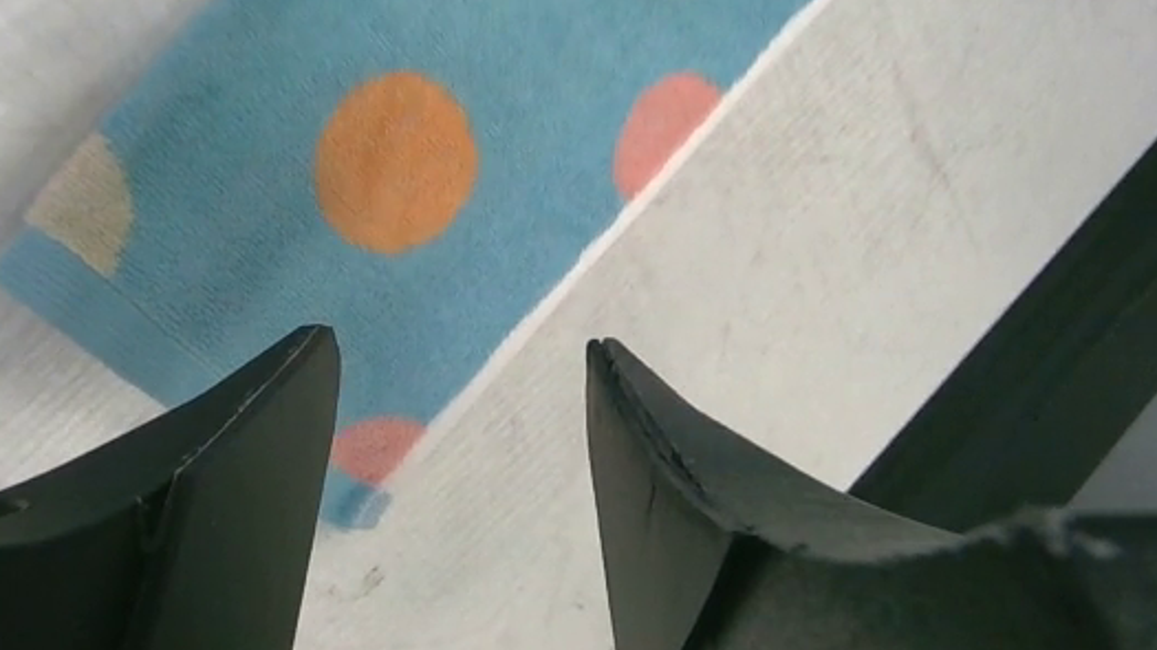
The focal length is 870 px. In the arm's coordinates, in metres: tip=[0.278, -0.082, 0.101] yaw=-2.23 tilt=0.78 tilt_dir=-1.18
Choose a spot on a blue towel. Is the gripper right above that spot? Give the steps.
Blue towel: pixel (386, 139)
Going straight down, the gripper lands at: (321, 249)
Gap right in the picture ≈ 0.018 m
Gap up in the picture ≈ 0.028 m
Picture right, in the arm's axes = (cos(yaw), sin(yaw)) = (cos(-2.23), sin(-2.23)) = (-0.612, -0.790)
Picture up, in the arm's axes = (-sin(yaw), cos(yaw)) = (0.790, -0.612)
Move = gap right × picture right + gap up × picture up = 0.018 × (-0.612, -0.790) + 0.028 × (0.790, -0.612) = (0.011, -0.031) m
Target = tip + move = (0.278, -0.082) + (0.011, -0.031) = (0.289, -0.113) m
Distance to move = √(0.011² + (-0.031)²) = 0.033 m
Lined up (within 0.02 m)? 0.033 ≥ 0.02, so no
